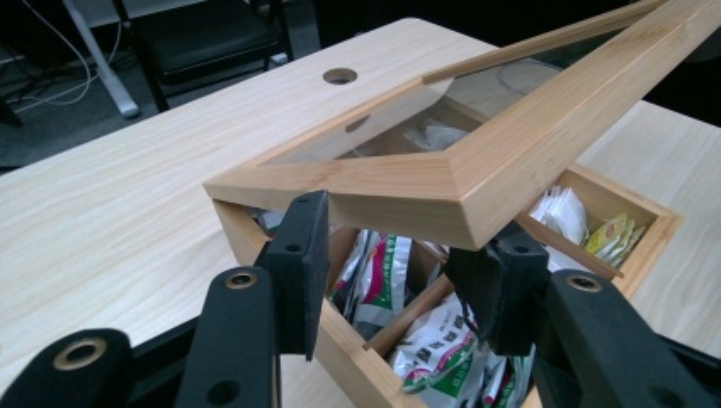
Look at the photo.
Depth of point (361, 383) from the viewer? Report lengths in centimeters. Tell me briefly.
Seen from the camera, point (361, 383) lies at a depth of 19.2cm.
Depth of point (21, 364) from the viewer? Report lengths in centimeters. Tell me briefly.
Seen from the camera, point (21, 364) lies at a depth of 25.3cm.
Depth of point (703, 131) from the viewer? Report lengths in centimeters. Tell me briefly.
Seen from the camera, point (703, 131) lies at a depth of 43.5cm.
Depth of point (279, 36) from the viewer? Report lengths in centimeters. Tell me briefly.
Seen from the camera, point (279, 36) lies at a depth of 113.5cm.
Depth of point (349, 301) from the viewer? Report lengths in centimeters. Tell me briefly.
Seen from the camera, point (349, 301) lies at a depth of 20.8cm.
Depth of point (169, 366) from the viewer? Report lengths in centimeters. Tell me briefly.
Seen from the camera, point (169, 366) lies at a depth of 6.5cm.
